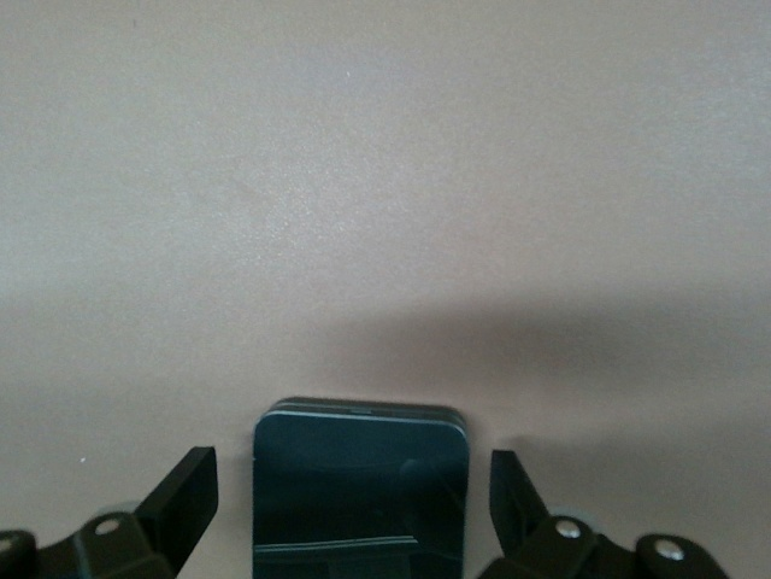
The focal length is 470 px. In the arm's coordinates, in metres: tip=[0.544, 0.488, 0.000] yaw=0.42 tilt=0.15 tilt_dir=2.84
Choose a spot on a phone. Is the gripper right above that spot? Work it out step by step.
Phone: at (359, 490)
Where the gripper would land: (357, 461)
Offset right in the image ≈ 0.002 m
Offset up in the image ≈ -0.006 m
Image right, in the arm's axes = (cos(yaw), sin(yaw)) = (cos(0.42), sin(0.42)) = (0.913, 0.408)
Image up, in the arm's axes = (-sin(yaw), cos(yaw)) = (-0.408, 0.913)
Move = offset right × image right + offset up × image up = 0.002 × (0.913, 0.408) + (-0.006) × (-0.408, 0.913) = (0.004, -0.005) m
Target = tip + move = (0.544, 0.488) + (0.004, -0.005) = (0.548, 0.483) m
Length of the move = √(0.004² + (-0.005)²) = 0.006 m
Lined up (within 0.02 m)? 0.006 < 0.02, so yes
